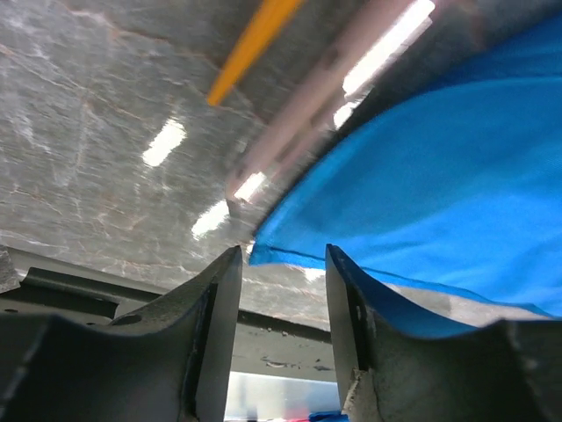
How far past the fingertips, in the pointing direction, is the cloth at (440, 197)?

Roughly 1.2 cm.

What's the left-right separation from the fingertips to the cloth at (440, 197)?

Right 6.4 cm.

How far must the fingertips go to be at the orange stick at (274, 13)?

Roughly 9.7 cm.

